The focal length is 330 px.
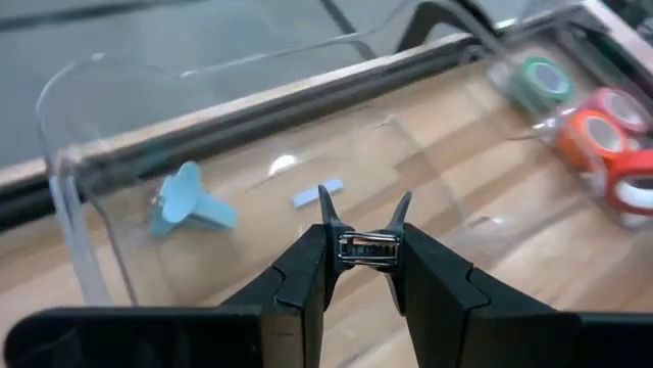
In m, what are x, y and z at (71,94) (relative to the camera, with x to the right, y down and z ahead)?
(-0.201, -0.073, 0.256)

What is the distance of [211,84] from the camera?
0.288 meters

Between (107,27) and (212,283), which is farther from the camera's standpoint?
(107,27)

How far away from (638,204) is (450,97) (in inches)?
7.88

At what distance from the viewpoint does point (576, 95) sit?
40.4cm

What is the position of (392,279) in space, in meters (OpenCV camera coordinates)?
(0.019, 0.027, 0.097)

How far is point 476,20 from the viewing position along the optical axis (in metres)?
0.359

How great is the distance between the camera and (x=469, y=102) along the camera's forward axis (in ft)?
1.165

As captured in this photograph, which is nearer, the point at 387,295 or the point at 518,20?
the point at 387,295

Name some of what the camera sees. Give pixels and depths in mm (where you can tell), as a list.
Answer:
- small blue strip [312, 192]
- tape [587, 138]: 326 mm
- light blue remover [189, 199]: 192 mm

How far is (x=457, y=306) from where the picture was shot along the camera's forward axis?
61 mm

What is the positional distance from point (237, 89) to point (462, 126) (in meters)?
0.223

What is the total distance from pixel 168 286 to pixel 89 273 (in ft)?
0.158

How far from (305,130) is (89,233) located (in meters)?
0.175

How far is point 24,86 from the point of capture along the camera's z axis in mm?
1153

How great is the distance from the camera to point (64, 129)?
0.241 metres

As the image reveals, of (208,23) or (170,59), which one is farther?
(208,23)

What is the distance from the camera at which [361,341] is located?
0.727 feet
